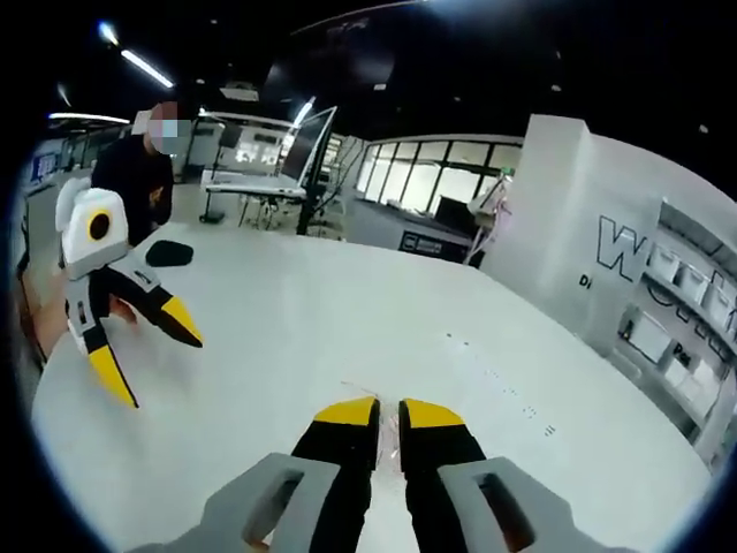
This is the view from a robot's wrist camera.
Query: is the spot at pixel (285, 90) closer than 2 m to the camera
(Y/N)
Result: N
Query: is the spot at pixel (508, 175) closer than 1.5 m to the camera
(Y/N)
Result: N
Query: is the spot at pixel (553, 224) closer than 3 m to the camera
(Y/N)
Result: Y
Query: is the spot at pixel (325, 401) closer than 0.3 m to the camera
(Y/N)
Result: Y
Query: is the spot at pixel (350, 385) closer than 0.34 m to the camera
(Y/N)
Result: Y
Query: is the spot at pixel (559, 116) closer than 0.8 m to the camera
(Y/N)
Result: N
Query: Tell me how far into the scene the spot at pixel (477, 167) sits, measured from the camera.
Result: 3.51 m
